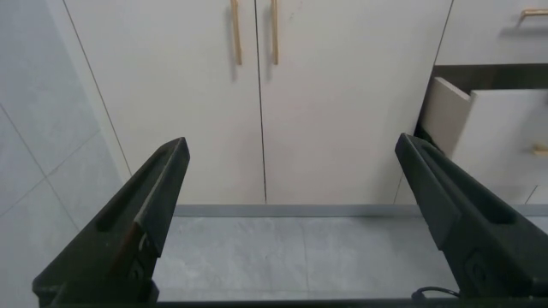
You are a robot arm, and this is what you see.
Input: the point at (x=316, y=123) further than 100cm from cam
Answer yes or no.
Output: No
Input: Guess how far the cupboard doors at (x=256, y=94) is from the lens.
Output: Approximately 70.4cm
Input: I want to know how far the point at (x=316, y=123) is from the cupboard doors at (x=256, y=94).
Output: Approximately 17.8cm
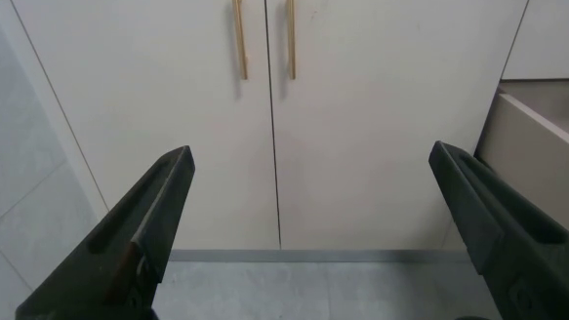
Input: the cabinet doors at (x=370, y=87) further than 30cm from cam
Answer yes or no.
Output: Yes
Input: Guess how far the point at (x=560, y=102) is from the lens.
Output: Approximately 59.8cm
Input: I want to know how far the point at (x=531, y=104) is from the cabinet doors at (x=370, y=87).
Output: Approximately 32.0cm
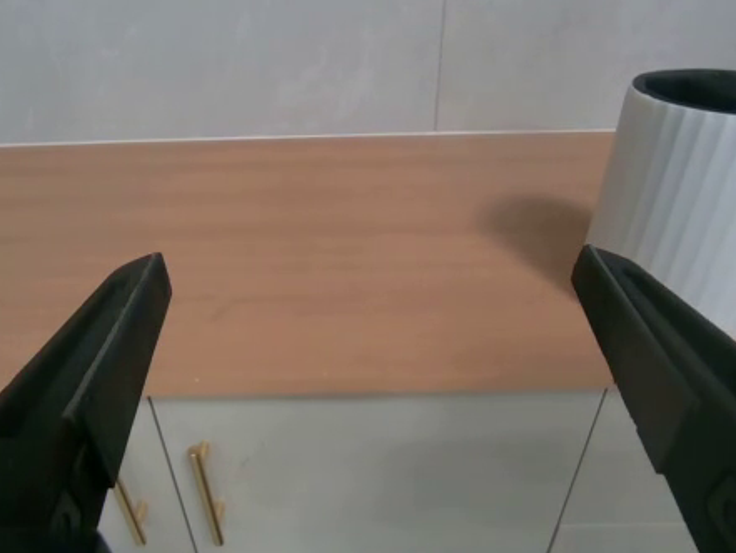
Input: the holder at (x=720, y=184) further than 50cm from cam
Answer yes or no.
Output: No
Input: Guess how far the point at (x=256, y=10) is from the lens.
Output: Approximately 83.5cm
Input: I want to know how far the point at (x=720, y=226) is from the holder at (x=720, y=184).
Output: Approximately 3.4cm
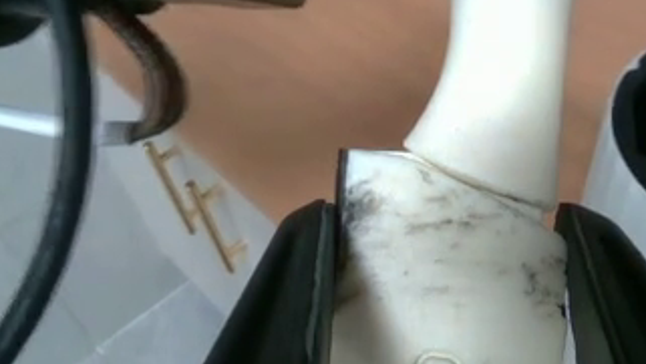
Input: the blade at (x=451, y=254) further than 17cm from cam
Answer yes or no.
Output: No
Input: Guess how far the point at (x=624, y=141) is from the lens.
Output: Approximately 26.9cm
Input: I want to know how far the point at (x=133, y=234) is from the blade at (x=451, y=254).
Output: Approximately 121.9cm
